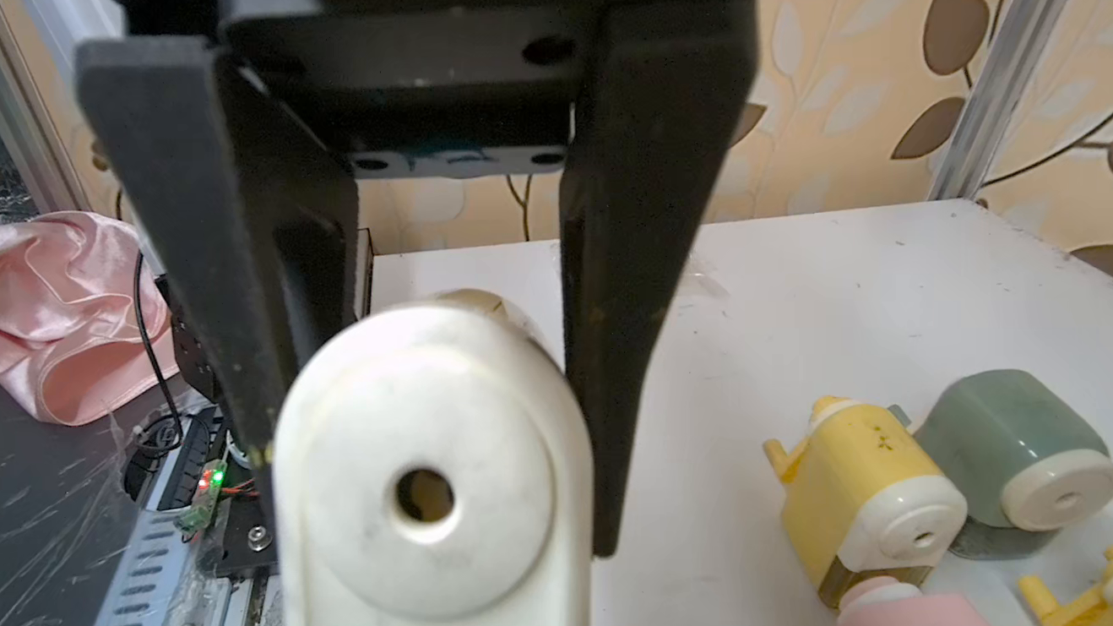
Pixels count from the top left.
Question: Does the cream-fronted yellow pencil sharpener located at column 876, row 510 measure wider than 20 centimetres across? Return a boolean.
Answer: False

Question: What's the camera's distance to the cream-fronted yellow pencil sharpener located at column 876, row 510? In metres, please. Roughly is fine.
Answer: The camera is 0.26 metres from the cream-fronted yellow pencil sharpener located at column 876, row 510.

